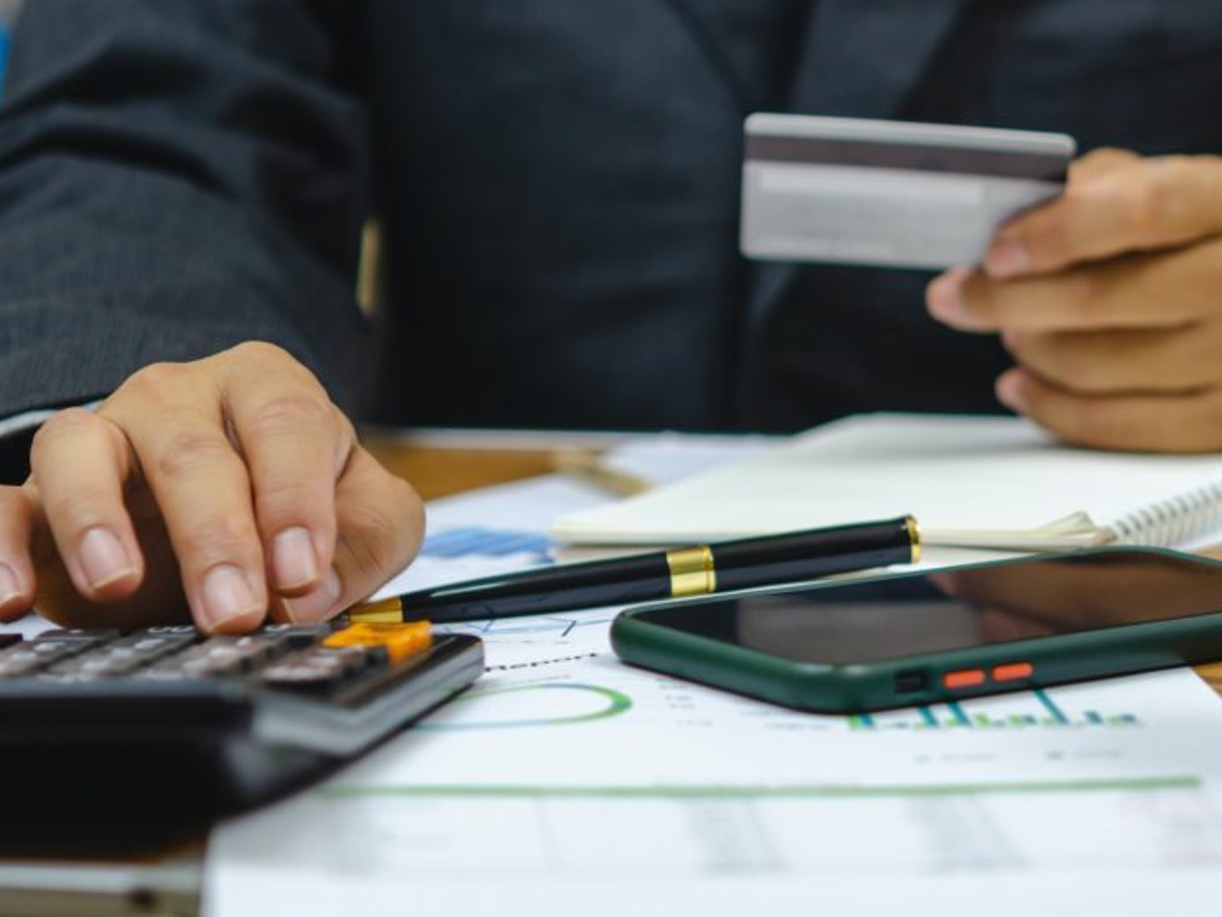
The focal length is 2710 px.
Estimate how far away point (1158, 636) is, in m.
0.55
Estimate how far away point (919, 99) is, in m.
0.98
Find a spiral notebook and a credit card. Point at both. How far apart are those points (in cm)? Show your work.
Spiral notebook: at (959, 488), depth ≈ 71.8 cm
Credit card: at (889, 190), depth ≈ 72.8 cm
Difference in the image plane ≈ 8.2 cm
Depth difference = 72.8 - 71.8 = 1.0 cm
Straight-line distance = √(difference in the image plane² + depth difference²) = √(8.2² + 1.0²) = 8.3 cm
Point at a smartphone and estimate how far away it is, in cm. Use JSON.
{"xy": [967, 631], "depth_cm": 54.6}
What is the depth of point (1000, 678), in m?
0.53
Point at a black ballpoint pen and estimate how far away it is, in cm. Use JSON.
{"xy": [658, 575], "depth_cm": 60.0}
